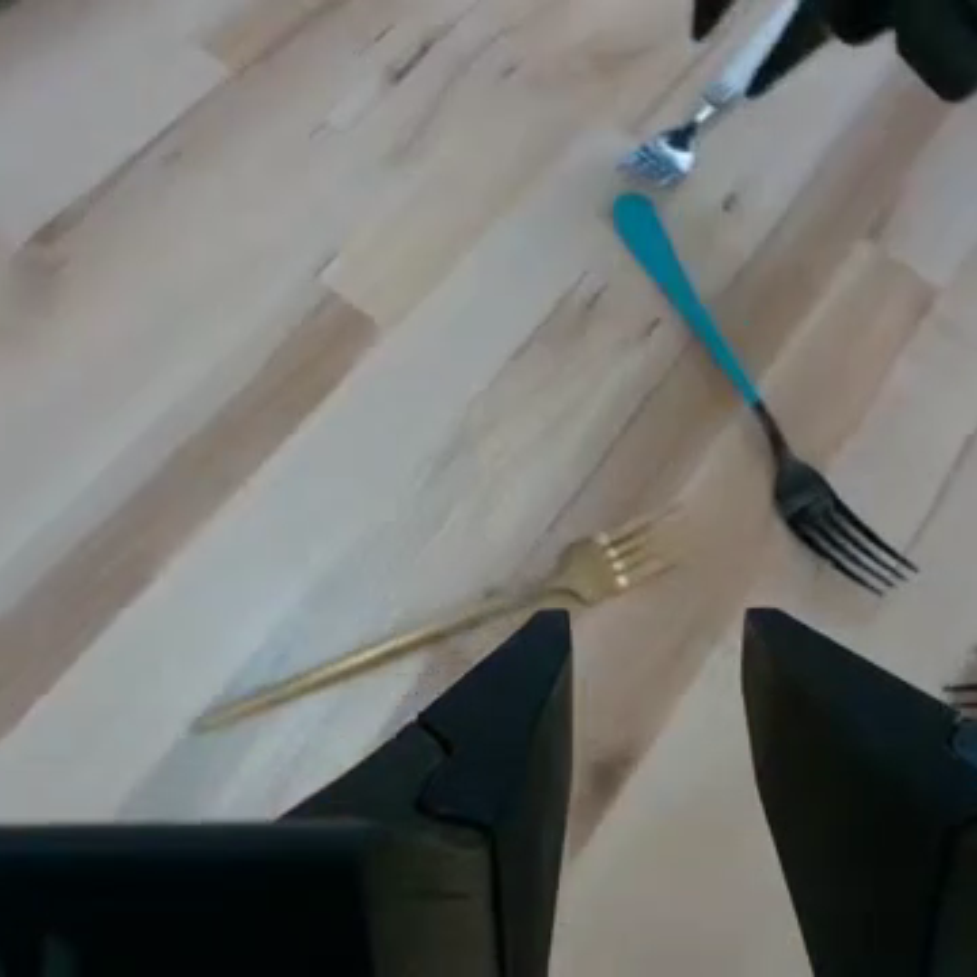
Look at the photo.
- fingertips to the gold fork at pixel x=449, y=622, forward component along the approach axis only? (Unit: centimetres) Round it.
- 19 centimetres
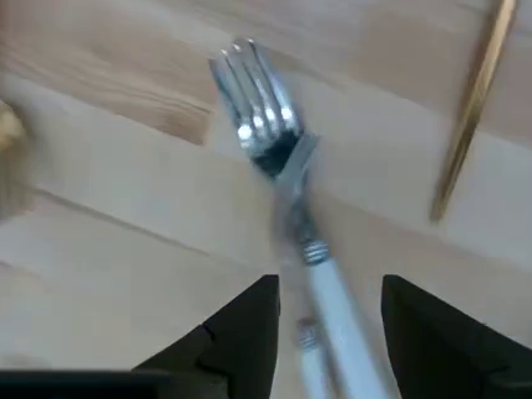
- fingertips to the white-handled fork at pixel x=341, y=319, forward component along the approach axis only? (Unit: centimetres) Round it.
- 5 centimetres
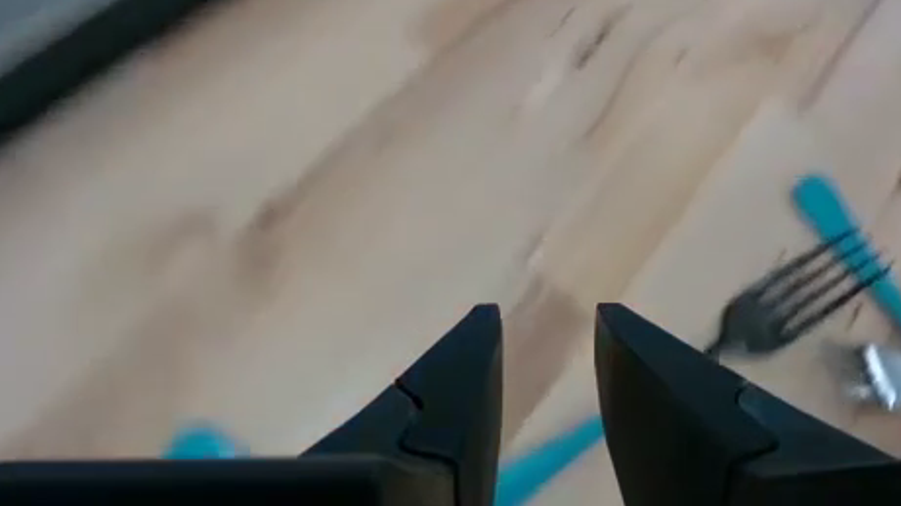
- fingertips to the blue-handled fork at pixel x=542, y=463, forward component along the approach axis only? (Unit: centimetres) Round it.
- 8 centimetres
